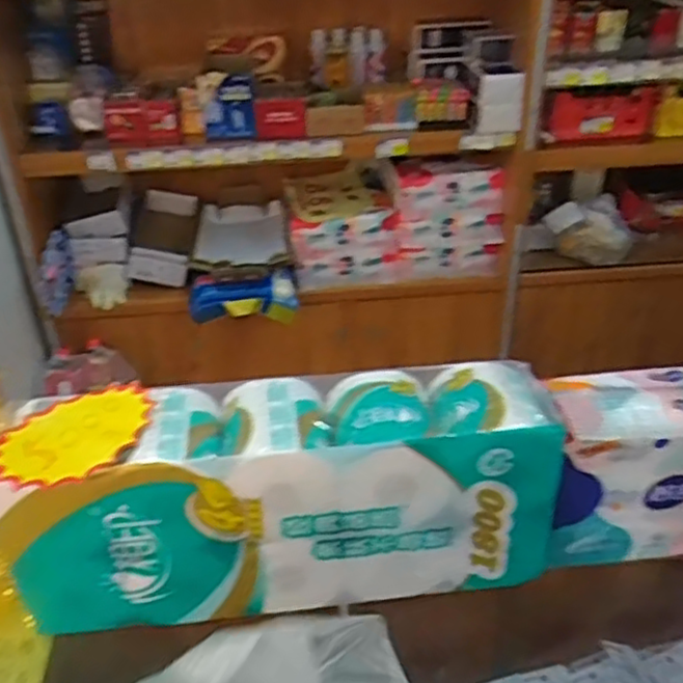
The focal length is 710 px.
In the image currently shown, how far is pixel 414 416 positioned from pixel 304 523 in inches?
5.55

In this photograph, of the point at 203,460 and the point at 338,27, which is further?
the point at 338,27

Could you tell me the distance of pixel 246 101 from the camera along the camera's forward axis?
1.599m

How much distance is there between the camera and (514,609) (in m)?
0.892

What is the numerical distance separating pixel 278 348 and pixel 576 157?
910 millimetres

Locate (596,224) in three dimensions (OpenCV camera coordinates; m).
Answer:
(0.672, -0.308, 1.902)

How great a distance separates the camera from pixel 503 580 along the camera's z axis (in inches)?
29.34

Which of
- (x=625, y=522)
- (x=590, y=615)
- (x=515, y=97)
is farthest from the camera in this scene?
(x=515, y=97)

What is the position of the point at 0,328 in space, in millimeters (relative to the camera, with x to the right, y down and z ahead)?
(-751, -29, 1549)

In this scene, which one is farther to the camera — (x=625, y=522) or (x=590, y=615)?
(x=590, y=615)

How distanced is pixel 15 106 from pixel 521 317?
1392 mm

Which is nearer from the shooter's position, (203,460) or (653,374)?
(203,460)

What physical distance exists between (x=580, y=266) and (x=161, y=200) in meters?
1.152

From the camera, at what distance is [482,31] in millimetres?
1663

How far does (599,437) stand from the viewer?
67.4 centimetres

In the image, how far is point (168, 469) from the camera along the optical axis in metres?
0.604

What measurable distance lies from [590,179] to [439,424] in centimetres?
161.9

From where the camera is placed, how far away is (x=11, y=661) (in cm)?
68.1

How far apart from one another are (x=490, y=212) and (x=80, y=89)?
1047mm

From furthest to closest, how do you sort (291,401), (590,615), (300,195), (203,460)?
(300,195), (590,615), (291,401), (203,460)

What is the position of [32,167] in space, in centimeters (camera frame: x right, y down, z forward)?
(-69.8, -39.3, 159.3)

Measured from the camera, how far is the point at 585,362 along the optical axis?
2.187 m

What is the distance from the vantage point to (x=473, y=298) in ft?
6.394
